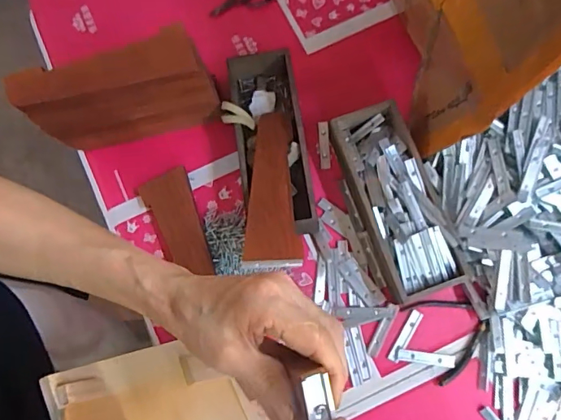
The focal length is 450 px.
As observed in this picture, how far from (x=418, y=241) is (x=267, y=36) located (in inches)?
16.94

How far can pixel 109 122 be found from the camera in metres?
0.67

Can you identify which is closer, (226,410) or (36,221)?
(36,221)

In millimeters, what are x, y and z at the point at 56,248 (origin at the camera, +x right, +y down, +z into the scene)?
(-142, 25, 290)

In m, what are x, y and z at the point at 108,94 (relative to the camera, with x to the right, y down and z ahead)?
(-0.232, -0.155, 0.615)

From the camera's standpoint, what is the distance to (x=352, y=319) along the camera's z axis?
25.69 inches

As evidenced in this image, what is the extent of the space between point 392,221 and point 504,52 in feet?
0.82

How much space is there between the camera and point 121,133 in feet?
2.27

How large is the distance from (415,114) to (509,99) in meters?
0.24

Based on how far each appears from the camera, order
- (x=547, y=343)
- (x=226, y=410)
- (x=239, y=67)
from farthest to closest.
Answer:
1. (x=239, y=67)
2. (x=547, y=343)
3. (x=226, y=410)

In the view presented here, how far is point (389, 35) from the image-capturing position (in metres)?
0.77

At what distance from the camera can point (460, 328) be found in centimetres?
64.9

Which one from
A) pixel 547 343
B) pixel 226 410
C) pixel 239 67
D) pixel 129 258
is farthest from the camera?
pixel 239 67

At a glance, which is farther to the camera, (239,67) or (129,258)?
(239,67)

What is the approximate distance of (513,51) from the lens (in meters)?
0.46

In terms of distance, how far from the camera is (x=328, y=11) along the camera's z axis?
31.27 inches

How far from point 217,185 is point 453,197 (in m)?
0.36

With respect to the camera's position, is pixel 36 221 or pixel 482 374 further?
pixel 482 374

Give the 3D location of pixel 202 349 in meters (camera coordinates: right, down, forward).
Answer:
(-0.043, 0.078, 0.253)

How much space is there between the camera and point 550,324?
0.62 m

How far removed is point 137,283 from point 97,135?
48.3cm

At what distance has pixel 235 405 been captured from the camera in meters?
0.50

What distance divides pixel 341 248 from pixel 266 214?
12.8 centimetres
